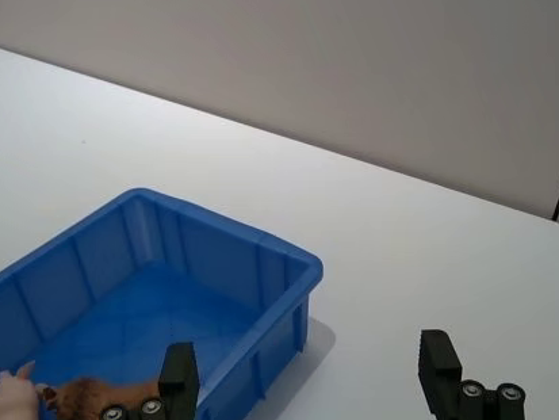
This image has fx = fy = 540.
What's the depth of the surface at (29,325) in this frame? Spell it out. thirty-seven centimetres
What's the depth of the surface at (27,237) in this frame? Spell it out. fifty-one centimetres
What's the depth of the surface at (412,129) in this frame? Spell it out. fifty-five centimetres
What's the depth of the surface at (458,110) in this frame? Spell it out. fifty-one centimetres
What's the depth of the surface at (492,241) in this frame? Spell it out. forty-seven centimetres
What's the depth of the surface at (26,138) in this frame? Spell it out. sixty-five centimetres
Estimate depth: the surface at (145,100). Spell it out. seventy-three centimetres
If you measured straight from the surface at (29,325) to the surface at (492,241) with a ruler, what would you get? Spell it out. thirty-eight centimetres
